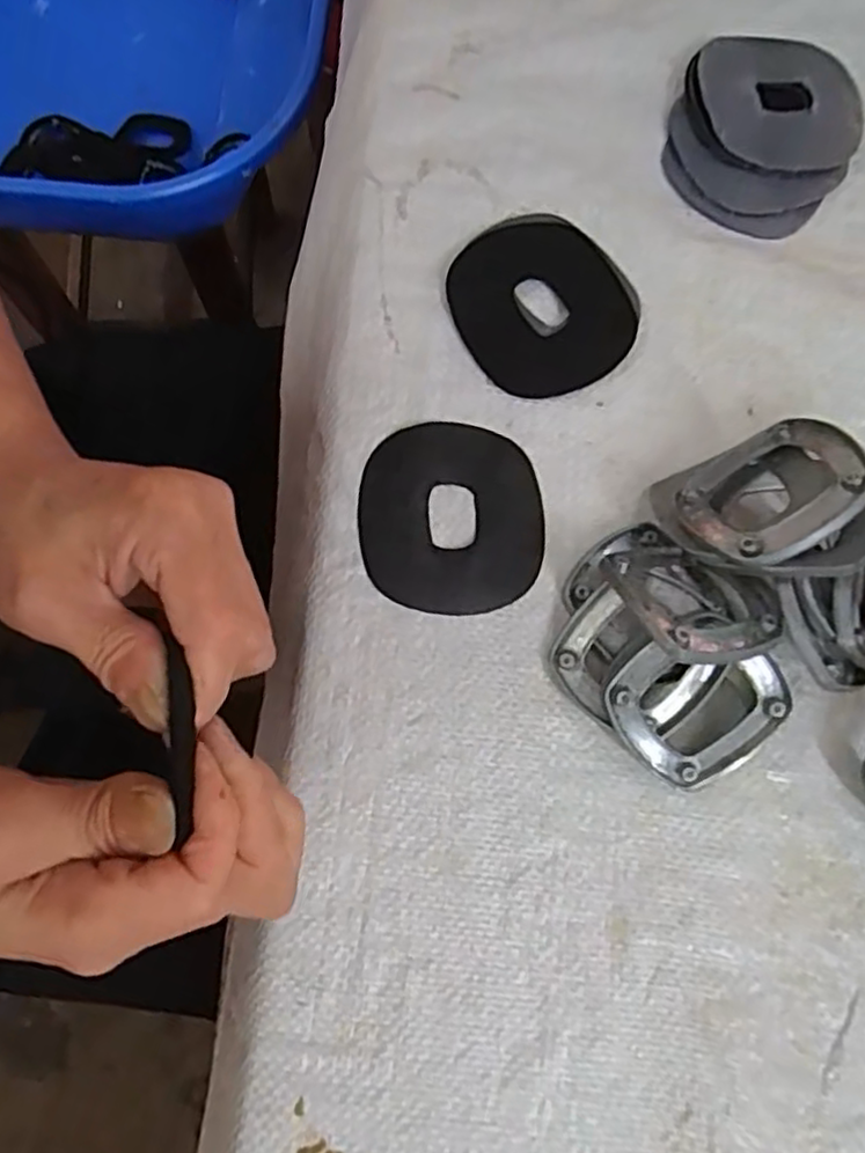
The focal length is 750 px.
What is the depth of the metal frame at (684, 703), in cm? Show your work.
Endpoints: (602, 702), (792, 702)
Actual size ≈ 7.2 cm
Size in pixels = 792 - 602 = 190 px
Depth = focal length * actual size / size in pixels = 750 * 7.2 / 190 = 28.4 cm
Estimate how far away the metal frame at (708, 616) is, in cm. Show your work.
Endpoints: (602, 569), (781, 637)
Actual size ≈ 7.2 cm
Size in pixels = sqrt((781 - 602)^2 + (637 - 569)^2) = 191 px
Depth = focal length * actual size / size in pixels = 750 * 7.2 / 191 = 28.3 cm
